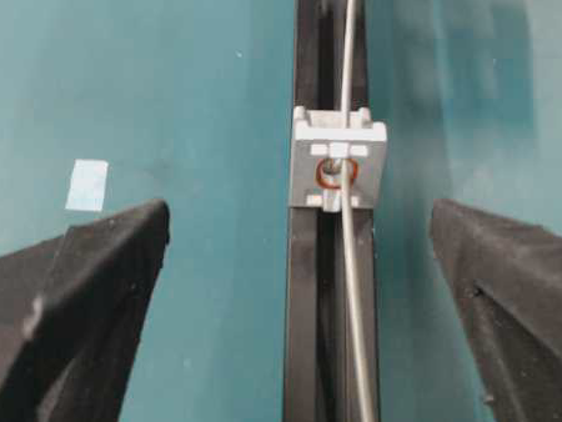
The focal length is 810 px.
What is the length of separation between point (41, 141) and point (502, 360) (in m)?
0.170

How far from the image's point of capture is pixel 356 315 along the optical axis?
17.5 centimetres

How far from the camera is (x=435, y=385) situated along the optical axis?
0.209m

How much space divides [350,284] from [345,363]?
0.018 meters

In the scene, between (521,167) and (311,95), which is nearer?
(311,95)

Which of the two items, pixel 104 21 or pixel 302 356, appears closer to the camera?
pixel 302 356

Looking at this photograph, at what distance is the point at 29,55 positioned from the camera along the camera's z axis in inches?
10.46

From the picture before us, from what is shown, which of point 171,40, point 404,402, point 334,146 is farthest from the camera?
point 171,40

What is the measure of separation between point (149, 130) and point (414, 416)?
0.378 feet

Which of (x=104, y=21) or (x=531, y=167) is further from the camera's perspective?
(x=104, y=21)

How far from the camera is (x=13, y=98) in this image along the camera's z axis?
0.256 metres

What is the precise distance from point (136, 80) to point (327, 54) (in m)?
0.072

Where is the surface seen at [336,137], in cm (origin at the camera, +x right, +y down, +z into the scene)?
(1.1, -1.5, 16.8)

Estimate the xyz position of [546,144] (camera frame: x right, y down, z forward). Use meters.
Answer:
(0.081, -0.020, 0.250)

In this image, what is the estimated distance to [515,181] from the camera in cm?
24.2

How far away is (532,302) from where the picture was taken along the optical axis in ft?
0.336

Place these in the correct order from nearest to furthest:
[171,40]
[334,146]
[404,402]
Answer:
[334,146]
[404,402]
[171,40]

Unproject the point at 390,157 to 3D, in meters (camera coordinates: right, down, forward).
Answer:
(0.033, -0.016, 0.247)

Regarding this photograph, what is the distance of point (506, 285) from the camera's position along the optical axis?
0.111 meters

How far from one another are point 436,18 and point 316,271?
0.432ft

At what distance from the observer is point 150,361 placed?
210 mm

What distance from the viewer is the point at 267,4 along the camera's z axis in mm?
280

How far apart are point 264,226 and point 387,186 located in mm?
39
